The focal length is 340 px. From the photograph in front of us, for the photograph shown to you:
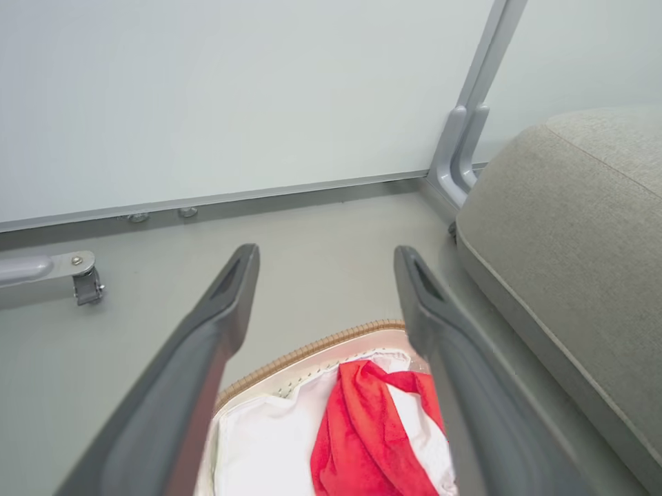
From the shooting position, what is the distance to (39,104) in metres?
0.424

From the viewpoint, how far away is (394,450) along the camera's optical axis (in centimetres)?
33.4

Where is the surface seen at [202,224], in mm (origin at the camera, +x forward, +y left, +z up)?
(685, 264, 48)

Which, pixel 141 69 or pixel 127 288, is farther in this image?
pixel 127 288

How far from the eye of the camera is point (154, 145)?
1.720 feet

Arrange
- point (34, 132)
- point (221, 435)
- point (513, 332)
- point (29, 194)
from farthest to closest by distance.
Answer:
point (513, 332) → point (29, 194) → point (34, 132) → point (221, 435)

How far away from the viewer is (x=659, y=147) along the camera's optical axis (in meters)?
0.399

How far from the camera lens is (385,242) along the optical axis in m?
0.720

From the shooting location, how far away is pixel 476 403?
0.062m

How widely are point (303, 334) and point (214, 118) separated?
0.379 metres

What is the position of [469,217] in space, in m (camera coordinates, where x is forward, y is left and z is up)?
(0.575, -0.233, 0.052)

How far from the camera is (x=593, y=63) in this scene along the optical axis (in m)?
0.774

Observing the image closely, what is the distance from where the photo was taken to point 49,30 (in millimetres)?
374

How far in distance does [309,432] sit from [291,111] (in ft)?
1.607

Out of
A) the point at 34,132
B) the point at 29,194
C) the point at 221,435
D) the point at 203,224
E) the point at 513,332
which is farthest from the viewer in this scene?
the point at 203,224

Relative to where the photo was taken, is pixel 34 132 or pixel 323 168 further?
pixel 323 168

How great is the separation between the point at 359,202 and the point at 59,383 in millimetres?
644

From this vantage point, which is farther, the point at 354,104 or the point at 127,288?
the point at 354,104

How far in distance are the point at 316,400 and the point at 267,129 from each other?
44.0 centimetres

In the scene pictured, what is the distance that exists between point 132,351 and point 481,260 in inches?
22.02

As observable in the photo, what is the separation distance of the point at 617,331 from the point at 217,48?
0.628 meters

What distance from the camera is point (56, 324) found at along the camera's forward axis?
49.4cm

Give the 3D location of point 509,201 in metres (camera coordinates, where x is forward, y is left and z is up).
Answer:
(0.494, -0.260, 0.068)
